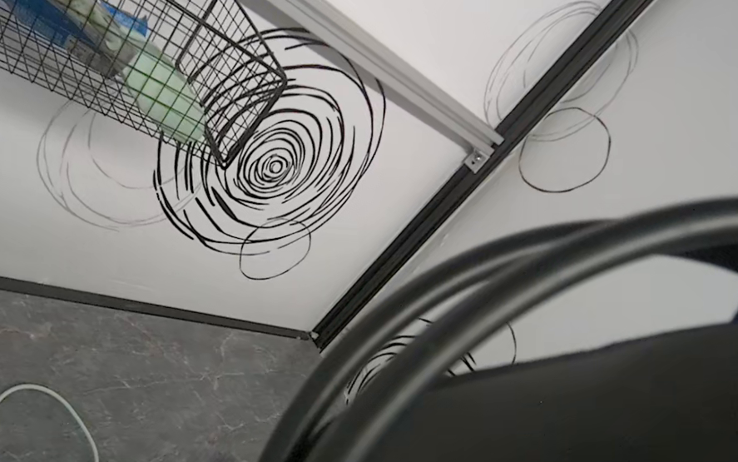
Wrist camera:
Question: If I'm looking through this camera, how far away is the point at (58, 263)? Use inches. Leave out the unit.
Answer: 24.8

Question: In this picture, how far from the camera is the point at (119, 48)? Use inches. Leave out the unit.
Answer: 13.3

Question: Camera distance of the point at (452, 206)? Use inches. Leave out the unit.
Answer: 36.9

Question: what depth is the point at (441, 221) at
Use inches. Leave out the unit.
Answer: 37.3

Question: Identify whichever of the point at (723, 77) and the point at (77, 357) lies farther from the camera.
Answer: point at (723, 77)

Question: is the point at (667, 146) further away than 20 inches from cam
Yes or no?
Answer: yes

Question: Please determine how far apart the point at (119, 48) and the point at (441, 221) are. Use inches. Leave out the unit.
Answer: 26.4

Question: Compute the norm of the vector from the point at (58, 263) to the point at (723, 77). Use inches. Leave out the unit.
Answer: 32.7

